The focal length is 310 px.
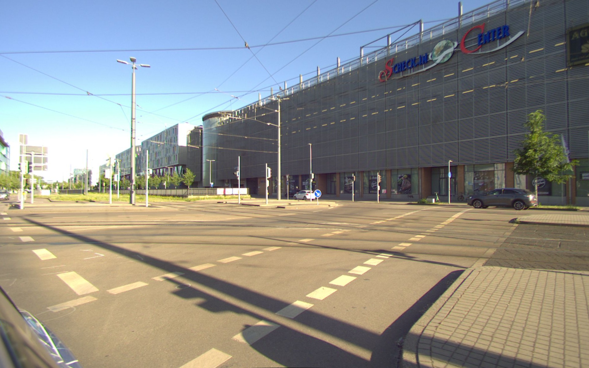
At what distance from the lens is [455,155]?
130 ft

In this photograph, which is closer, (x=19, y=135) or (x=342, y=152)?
(x=19, y=135)

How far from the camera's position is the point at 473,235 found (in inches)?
381

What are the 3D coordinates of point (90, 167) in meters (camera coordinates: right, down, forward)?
(-40.58, -2.96, 62.12)

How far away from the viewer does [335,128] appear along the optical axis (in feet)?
184

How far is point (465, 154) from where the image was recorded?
128 feet

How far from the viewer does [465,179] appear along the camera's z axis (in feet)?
129

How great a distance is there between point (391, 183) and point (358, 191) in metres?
6.17

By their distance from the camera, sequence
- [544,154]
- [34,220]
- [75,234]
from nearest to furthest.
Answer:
[75,234]
[34,220]
[544,154]

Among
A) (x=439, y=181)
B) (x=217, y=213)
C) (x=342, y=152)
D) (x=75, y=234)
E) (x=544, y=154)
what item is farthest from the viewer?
(x=342, y=152)

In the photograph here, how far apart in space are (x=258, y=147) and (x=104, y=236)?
68.3 m

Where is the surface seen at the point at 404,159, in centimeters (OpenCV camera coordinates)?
(1699, -341, 4556)

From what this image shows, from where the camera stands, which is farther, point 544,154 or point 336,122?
point 336,122

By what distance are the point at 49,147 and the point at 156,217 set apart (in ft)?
62.4

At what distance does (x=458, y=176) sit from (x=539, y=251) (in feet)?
120

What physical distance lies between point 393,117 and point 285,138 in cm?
2655

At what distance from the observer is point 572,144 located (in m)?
30.9

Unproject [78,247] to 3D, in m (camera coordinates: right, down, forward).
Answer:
(-5.35, 1.58, 7.77)

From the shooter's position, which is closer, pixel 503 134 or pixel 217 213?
pixel 217 213

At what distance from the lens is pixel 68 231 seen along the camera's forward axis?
421 inches

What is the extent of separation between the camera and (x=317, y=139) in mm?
60820

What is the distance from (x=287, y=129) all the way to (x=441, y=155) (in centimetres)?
3966

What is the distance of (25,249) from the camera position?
747cm
